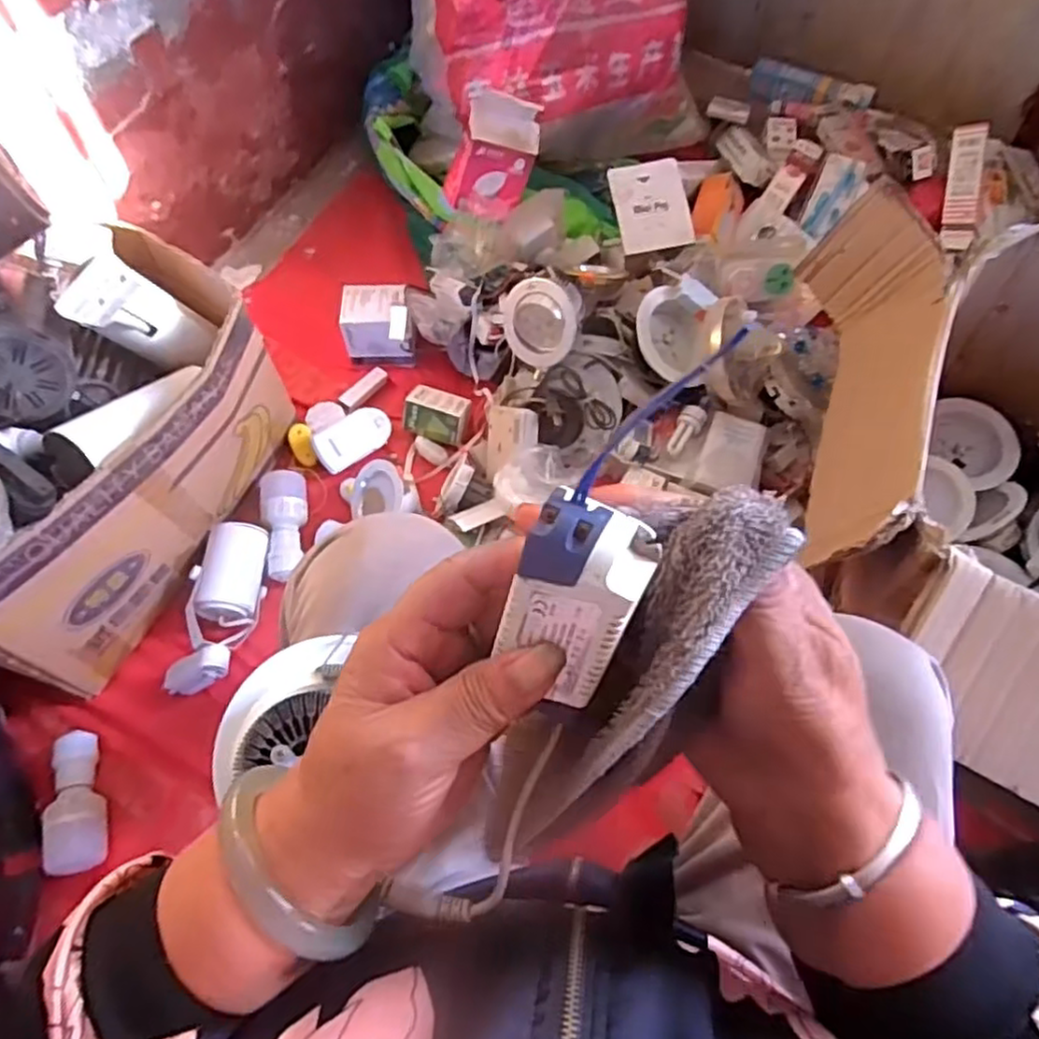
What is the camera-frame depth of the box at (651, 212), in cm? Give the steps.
Edges: (641, 163), (660, 250)
True size across the view ≈ 12.6 cm
Size in the image = √((660 - 641)² + (250 - 163)²) = 89 px
Focal length ≈ 710 px
Distance = focal length · true size / size in the image = 710 · 12.6 / 89 = 100.5 cm
